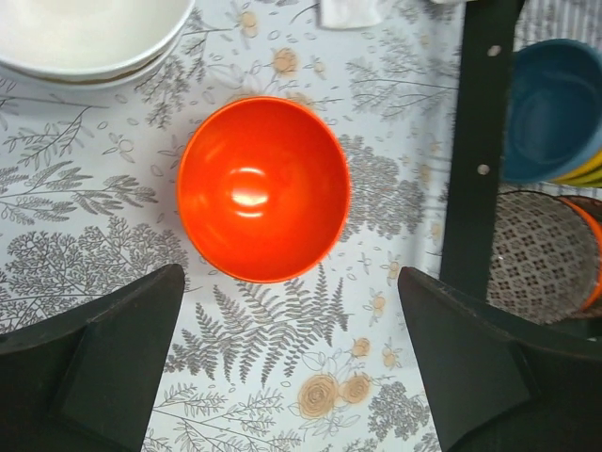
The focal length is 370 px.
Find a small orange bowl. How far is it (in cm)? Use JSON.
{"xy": [264, 185], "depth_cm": 25.1}
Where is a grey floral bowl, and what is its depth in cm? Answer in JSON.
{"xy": [546, 251], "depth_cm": 30.1}
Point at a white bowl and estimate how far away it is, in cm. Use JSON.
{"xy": [57, 85], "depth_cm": 16.4}
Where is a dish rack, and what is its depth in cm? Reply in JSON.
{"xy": [500, 27], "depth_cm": 28.6}
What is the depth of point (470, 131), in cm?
30.7
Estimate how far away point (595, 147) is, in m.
0.272
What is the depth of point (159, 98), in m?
0.243
